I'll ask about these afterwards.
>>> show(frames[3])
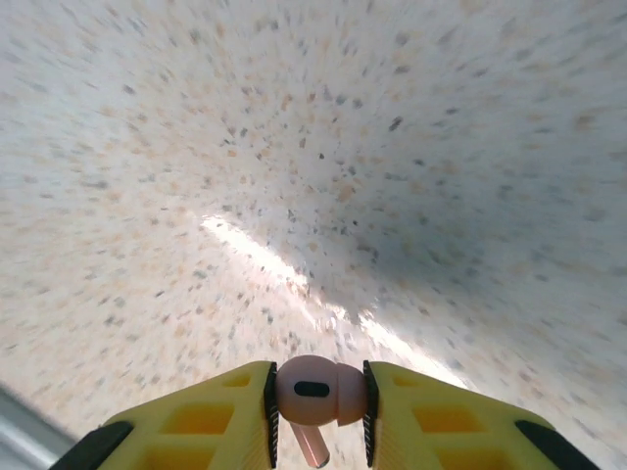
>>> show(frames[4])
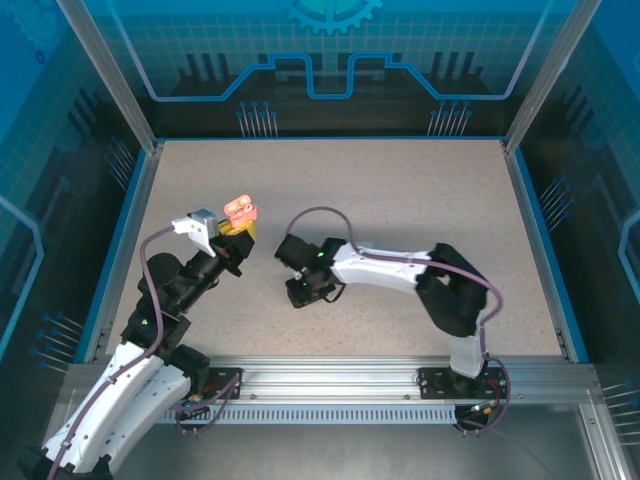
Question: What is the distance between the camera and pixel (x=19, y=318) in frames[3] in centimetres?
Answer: The depth is 16.2 centimetres.

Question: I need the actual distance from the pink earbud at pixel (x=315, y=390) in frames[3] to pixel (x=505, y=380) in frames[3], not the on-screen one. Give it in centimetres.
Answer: ~7.0 centimetres

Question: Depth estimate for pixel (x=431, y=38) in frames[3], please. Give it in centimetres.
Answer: Somewhere near 10.1 centimetres.

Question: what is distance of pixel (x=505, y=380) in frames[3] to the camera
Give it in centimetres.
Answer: About 11.9 centimetres.

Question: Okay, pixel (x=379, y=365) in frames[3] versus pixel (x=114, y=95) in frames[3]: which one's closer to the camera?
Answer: Pixel (x=379, y=365) in frames[3] sits closer.

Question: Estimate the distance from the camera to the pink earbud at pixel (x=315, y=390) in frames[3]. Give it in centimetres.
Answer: I'd say 8.2 centimetres.

